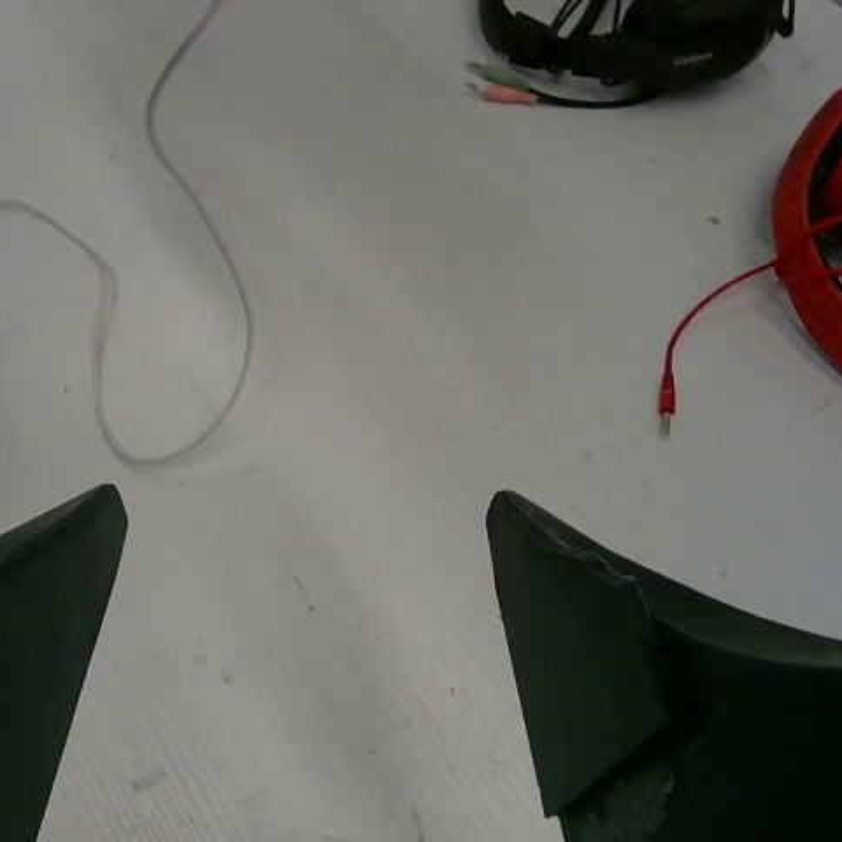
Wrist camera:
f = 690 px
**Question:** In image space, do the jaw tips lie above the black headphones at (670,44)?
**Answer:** No

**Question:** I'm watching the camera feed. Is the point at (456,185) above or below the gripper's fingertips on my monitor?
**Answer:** Above

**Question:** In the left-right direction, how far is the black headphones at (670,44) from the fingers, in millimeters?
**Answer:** Right by 207 mm

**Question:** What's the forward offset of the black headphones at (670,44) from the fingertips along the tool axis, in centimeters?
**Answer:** About 35.8 cm

